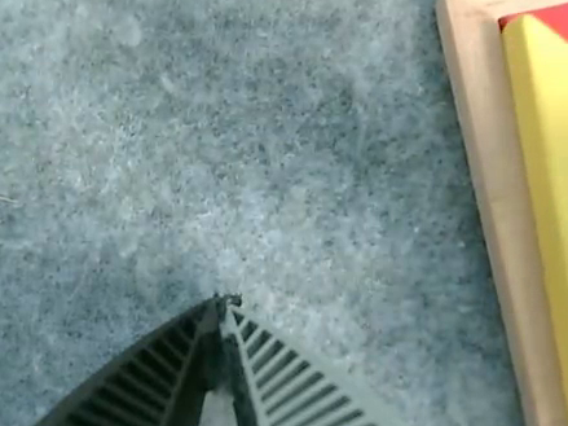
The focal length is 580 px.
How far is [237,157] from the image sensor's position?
0.14 m

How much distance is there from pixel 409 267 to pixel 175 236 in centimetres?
5.4

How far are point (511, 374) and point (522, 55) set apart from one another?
69mm

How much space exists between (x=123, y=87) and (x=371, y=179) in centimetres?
6.3

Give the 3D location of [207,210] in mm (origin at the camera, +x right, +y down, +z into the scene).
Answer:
(-18, -1, 137)

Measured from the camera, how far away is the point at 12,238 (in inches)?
5.36

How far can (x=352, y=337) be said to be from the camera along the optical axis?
13.3 cm

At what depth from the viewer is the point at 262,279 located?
0.14 m

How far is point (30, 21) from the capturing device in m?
0.14

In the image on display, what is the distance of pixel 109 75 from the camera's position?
0.14m

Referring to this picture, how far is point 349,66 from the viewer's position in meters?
0.14

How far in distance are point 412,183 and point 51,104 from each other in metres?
0.09

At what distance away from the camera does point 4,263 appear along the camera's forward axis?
135 mm

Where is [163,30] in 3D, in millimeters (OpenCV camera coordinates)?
(-29, -44, 142)

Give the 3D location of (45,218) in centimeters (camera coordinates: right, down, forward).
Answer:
(-5.7, 0.1, 13.7)

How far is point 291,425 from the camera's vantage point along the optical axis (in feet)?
0.28

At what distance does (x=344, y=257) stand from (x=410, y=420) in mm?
39

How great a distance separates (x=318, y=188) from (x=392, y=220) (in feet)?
0.06
